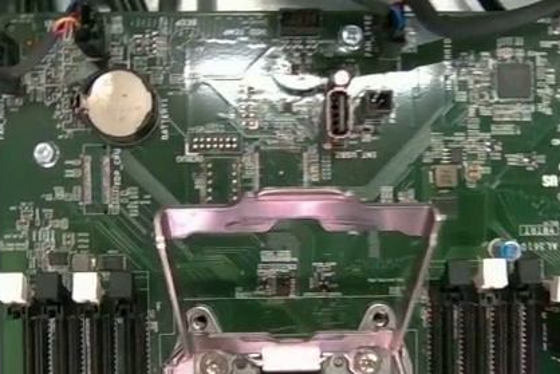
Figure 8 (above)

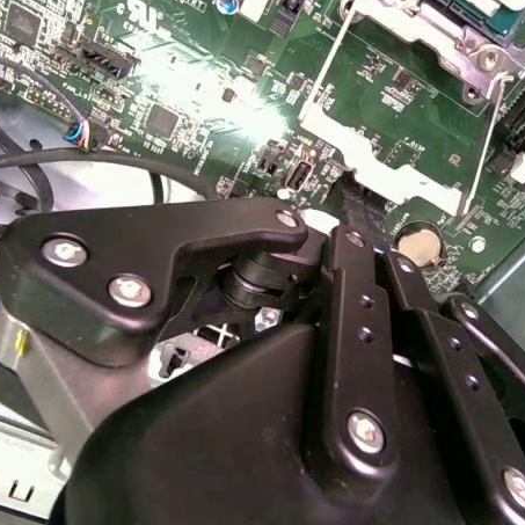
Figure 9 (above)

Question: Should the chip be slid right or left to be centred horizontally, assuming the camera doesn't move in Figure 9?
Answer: right

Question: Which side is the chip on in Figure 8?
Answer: right

